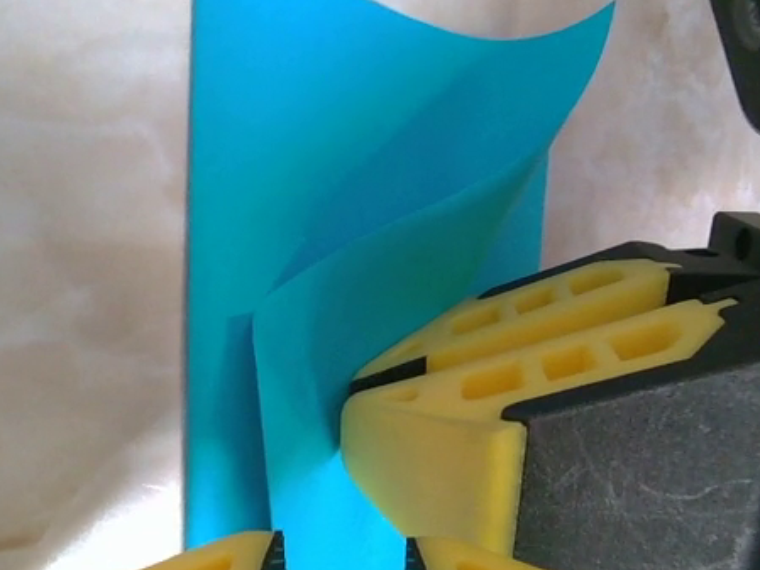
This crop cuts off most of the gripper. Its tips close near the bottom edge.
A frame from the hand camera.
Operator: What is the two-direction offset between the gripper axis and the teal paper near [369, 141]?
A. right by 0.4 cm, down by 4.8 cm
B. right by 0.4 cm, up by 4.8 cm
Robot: B
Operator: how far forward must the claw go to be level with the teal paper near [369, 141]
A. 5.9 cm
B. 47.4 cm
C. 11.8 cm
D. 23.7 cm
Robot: A
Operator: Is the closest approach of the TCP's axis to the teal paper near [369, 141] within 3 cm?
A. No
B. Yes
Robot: A
